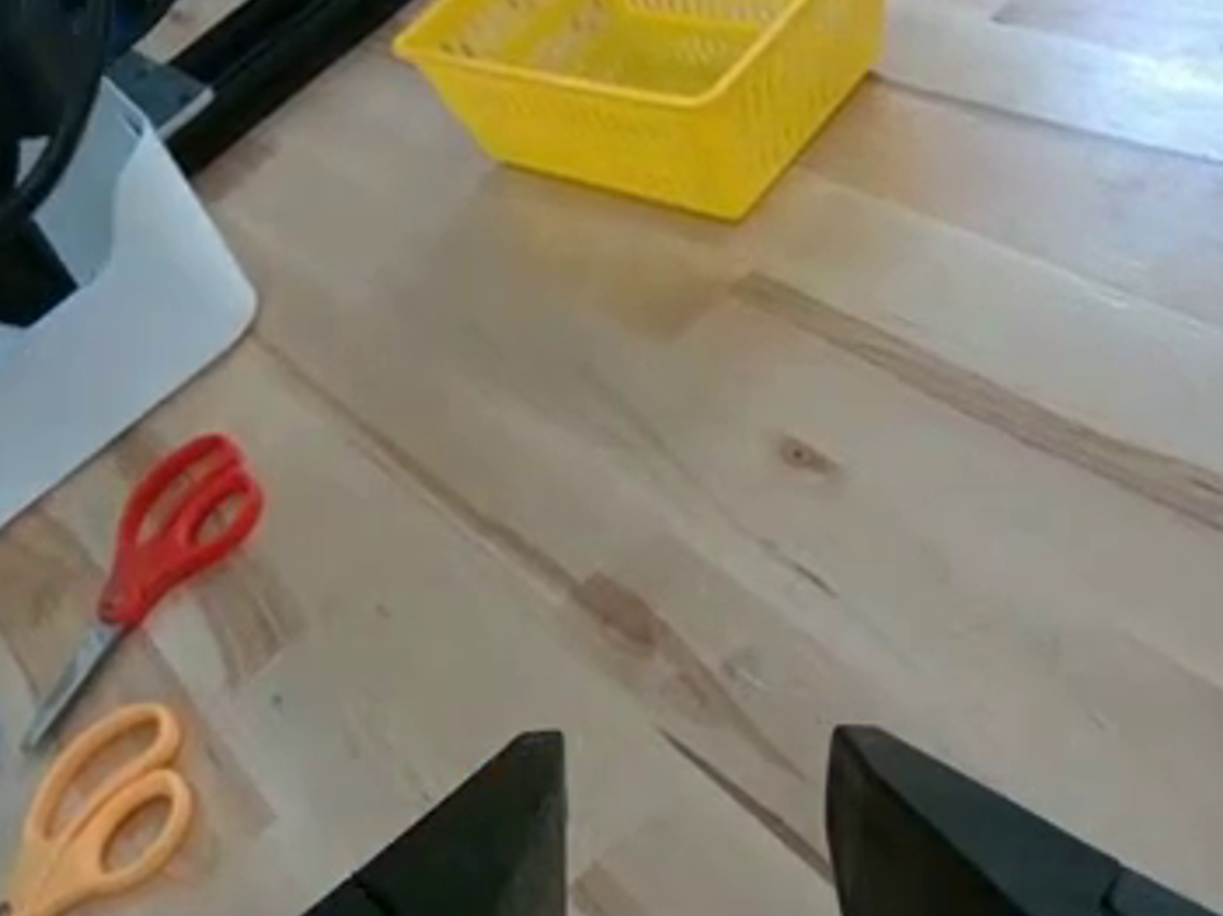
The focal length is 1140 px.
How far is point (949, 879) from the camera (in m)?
0.083
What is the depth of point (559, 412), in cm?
36.1
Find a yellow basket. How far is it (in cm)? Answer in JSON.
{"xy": [628, 95], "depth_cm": 35.0}
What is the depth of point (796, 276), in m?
0.358
